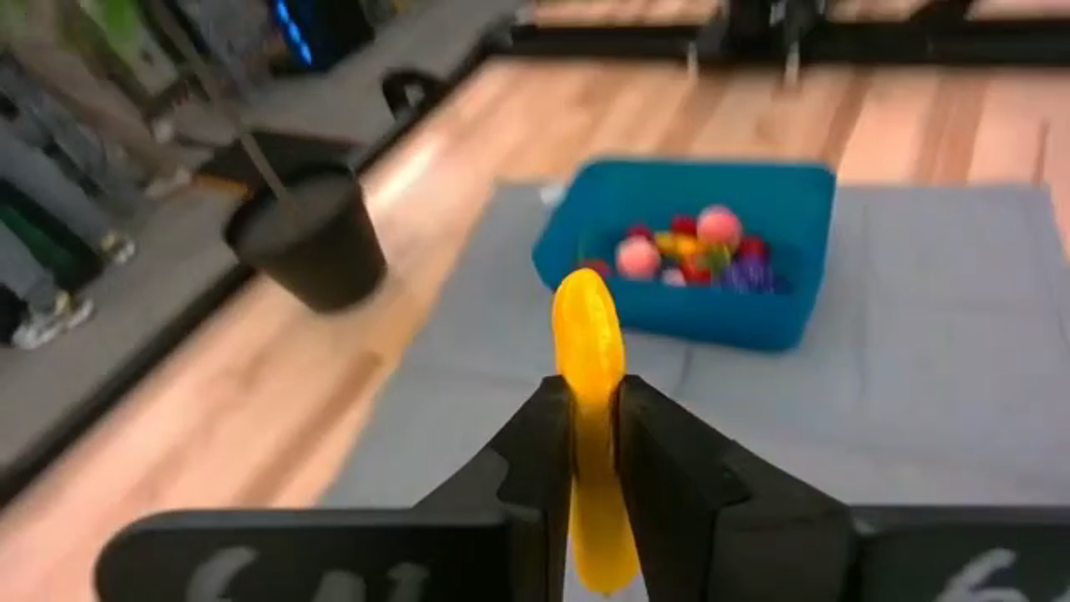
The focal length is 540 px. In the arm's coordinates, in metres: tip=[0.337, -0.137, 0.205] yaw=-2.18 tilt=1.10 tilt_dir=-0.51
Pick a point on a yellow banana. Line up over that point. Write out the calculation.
Yellow banana: at (589, 360)
Where the gripper would land: (590, 400)
Offset right in the picture ≈ 0.002 m
Offset up in the picture ≈ 0.003 m
Picture right, in the arm's axes = (cos(yaw), sin(yaw)) = (cos(-2.18), sin(-2.18)) = (-0.572, -0.820)
Picture up, in the arm's axes = (-sin(yaw), cos(yaw)) = (0.820, -0.572)
Move = offset right × picture right + offset up × picture up = 0.002 × (-0.572, -0.820) + 0.003 × (0.820, -0.572) = (0.001, -0.003) m
Target = tip + move = (0.337, -0.137) + (0.001, -0.003) = (0.338, -0.140) m
Length of the move = √(0.001² + (-0.003)²) = 0.003 m
Lined up before the move (within 0.02 m)? 0.003 < 0.02, so yes
